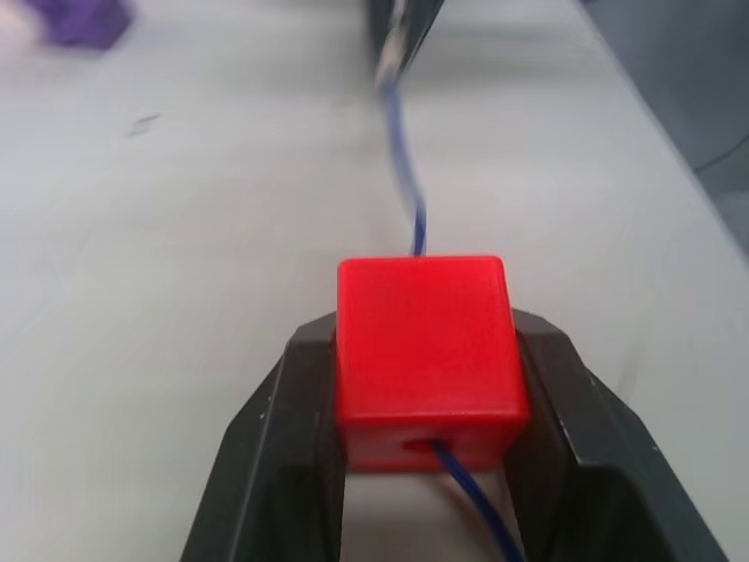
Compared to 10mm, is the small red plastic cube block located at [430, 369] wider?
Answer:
yes
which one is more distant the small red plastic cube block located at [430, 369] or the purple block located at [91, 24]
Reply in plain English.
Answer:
That would be the purple block.
